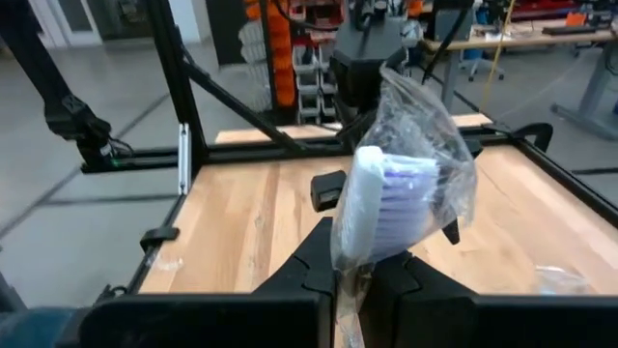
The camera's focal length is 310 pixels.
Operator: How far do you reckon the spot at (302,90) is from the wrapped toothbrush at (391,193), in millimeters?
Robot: approximately 2335 millimeters
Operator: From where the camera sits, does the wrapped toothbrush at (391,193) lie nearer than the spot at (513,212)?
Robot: yep
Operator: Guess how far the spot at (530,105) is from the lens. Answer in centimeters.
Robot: approximately 289.1 centimeters
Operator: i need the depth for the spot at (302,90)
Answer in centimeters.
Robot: approximately 231.8 centimeters
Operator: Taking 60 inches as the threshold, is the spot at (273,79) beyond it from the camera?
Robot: yep
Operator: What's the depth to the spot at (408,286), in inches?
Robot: approximately 2.4 inches
